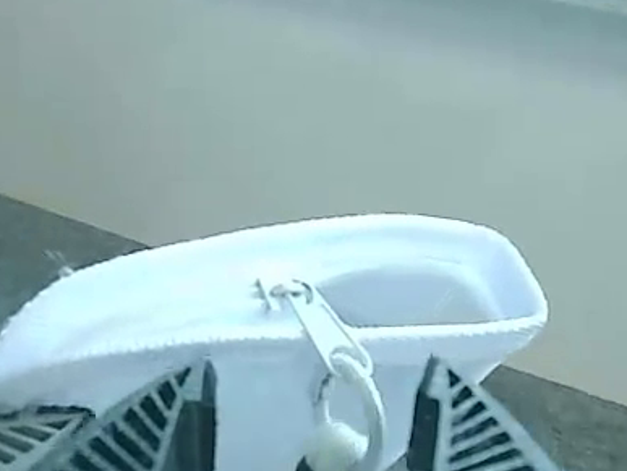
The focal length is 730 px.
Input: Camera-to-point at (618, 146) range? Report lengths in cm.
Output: 44.4cm
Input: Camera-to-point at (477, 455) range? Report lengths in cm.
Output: 10.3cm
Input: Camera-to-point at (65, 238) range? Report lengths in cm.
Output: 54.2cm
